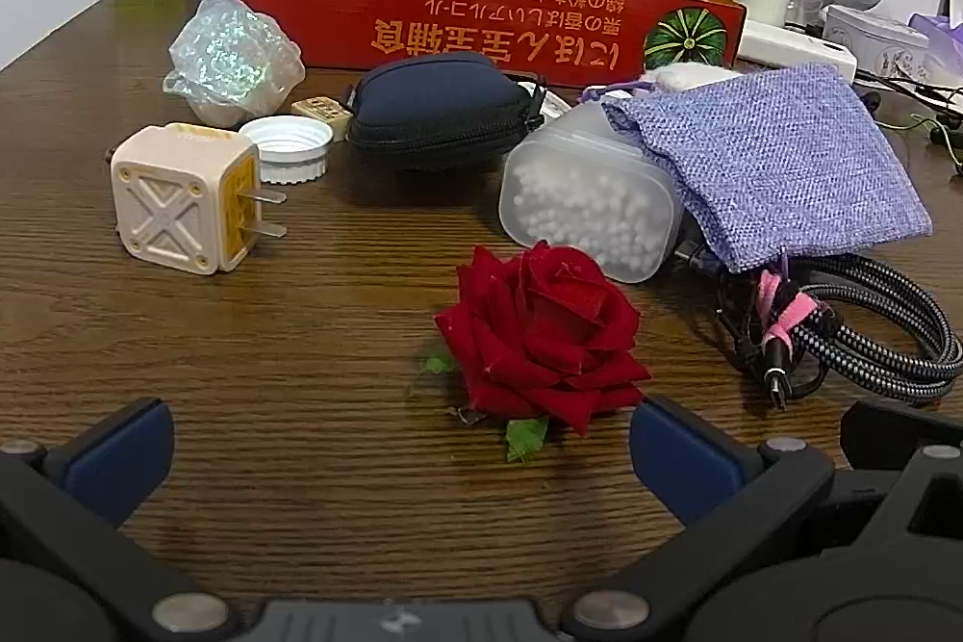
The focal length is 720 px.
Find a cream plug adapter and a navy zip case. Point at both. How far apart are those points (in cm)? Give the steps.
Cream plug adapter: at (184, 206), depth ≈ 22.7 cm
Navy zip case: at (439, 108), depth ≈ 26.3 cm
Offset across the image ≈ 9.2 cm
Depth offset = 26.3 - 22.7 = 3.6 cm
Distance = √(offset across the image² + depth offset²) = √(9.2² + 3.6²) = 9.9 cm
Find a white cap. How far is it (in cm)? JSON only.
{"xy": [285, 146], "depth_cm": 29.8}
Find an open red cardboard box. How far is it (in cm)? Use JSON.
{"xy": [488, 19], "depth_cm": 42.4}
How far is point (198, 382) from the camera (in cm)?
19.7
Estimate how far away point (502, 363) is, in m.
0.178
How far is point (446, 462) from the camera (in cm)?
17.9
